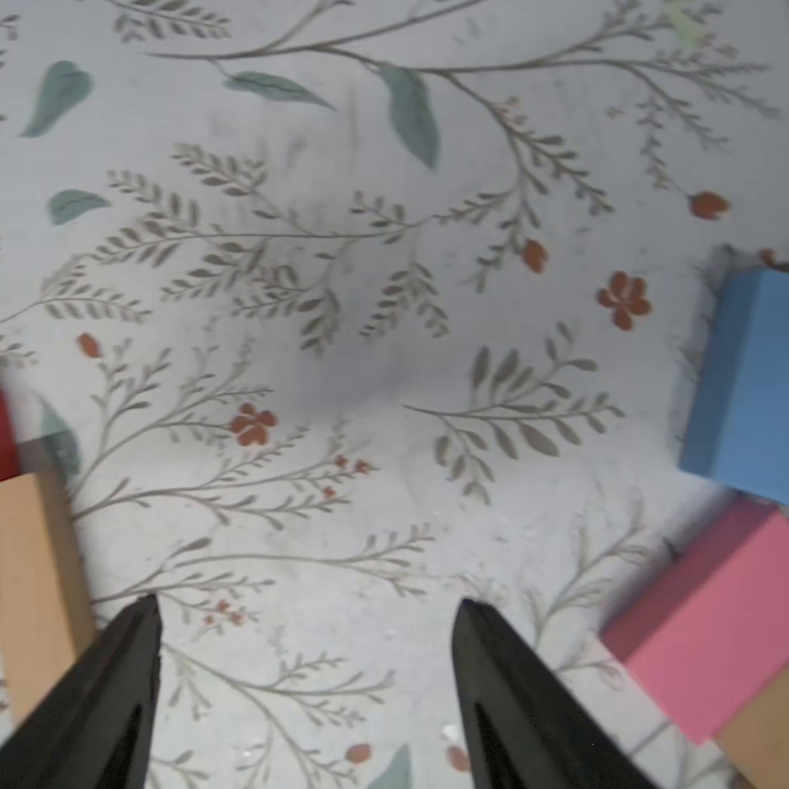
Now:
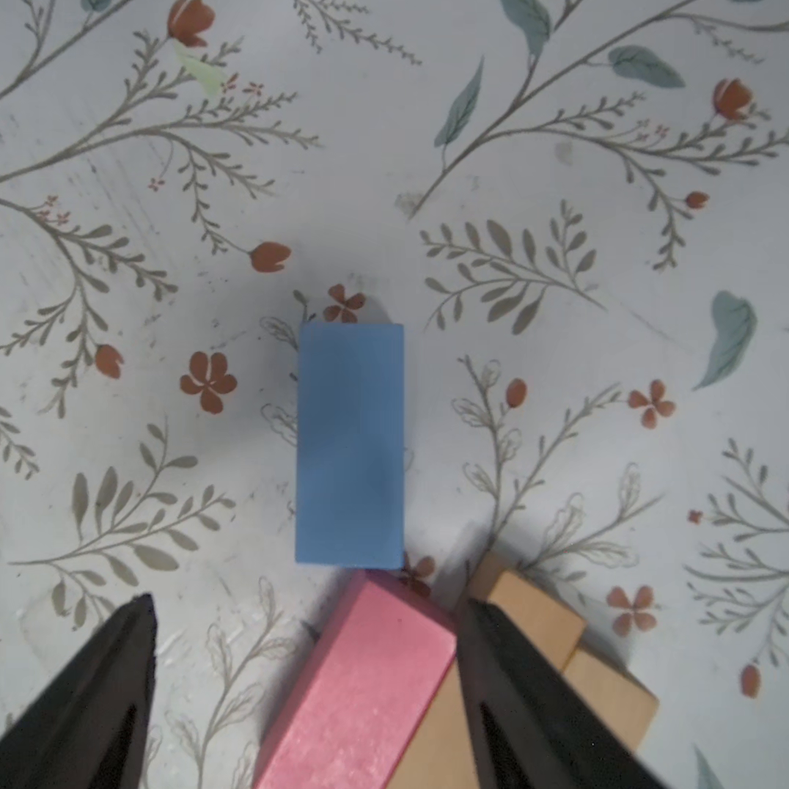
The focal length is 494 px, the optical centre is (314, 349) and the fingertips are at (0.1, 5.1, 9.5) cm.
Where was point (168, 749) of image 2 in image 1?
[512, 610]
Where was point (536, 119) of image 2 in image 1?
out of view
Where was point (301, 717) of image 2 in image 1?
[684, 614]
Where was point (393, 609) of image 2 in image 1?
out of view
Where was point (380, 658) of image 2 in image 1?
[778, 583]
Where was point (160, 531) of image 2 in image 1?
[547, 419]
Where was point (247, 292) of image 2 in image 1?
[679, 231]
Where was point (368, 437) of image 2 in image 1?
out of view
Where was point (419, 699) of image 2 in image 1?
out of view
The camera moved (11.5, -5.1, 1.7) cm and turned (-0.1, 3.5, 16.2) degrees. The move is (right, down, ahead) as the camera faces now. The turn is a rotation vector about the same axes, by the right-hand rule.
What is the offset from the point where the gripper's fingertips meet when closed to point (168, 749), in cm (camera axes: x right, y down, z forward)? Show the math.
Match in image 1: (512, 610)
Lens distortion: small
With the camera's turn undone = (512, 610) rotated by (0.1, -3.5, -16.2) degrees = (540, 542)
Shift in x = 540 − 168 = 372 px
Pixels from centre = 540 − 314 = 226 px
Depth = (focal length × move right − pixels from centre × move ahead) / shift = (494 × 11.5 − 226 × 1.7) / 372 = (5681 − 384.2) / 372 = 5296.8 / 372 = 14.2 cm
Right of the camera ≈ -4.2 cm
Down from the camera ≈ 10.8 cm
Offset = (right, down, depth) − fingertips = (-4.2, 10.8, 14.2) − (0.1, 5.1, 9.5) = (-4.3, 5.7, 4.7) cm
Between the fingers? no
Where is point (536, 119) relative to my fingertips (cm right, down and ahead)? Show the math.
Match in image 1: out of view, so can't triangulate
Depth by eye ≈ 14.9 cm
Right of the camera ≈ 6.7 cm
Down from the camera ≈ -6.5 cm
Offset = (right, down, depth) − fingertips = (6.7, -6.5, 14.9) − (0.1, 5.1, 9.5) = (6.6, -11.6, 5.4) cm
Between the fingers? no
